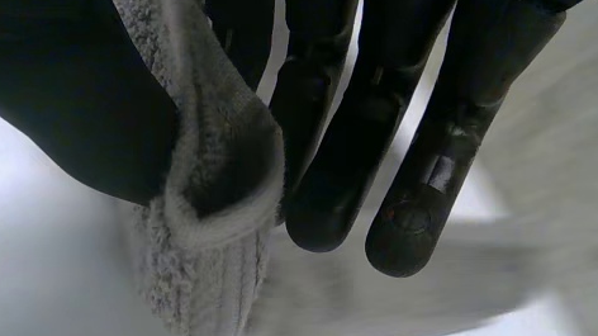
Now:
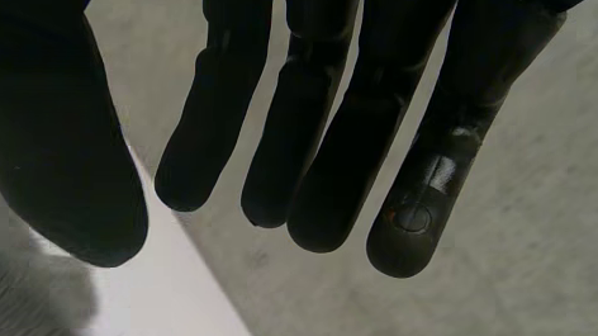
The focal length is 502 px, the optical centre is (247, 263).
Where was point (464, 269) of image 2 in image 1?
out of view
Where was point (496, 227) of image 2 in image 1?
out of view
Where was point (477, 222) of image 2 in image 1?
out of view
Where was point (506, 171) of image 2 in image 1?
out of view
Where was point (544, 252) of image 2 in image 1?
out of view
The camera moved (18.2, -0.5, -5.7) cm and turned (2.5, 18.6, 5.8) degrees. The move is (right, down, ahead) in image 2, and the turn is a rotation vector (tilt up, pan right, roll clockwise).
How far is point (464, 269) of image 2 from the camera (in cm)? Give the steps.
Same point in image 1: out of view, so can't triangulate
Depth by eye ~ 60.4 cm
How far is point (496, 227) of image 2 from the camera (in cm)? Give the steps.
Same point in image 1: out of view, so can't triangulate
Depth by eye ~ 58.7 cm
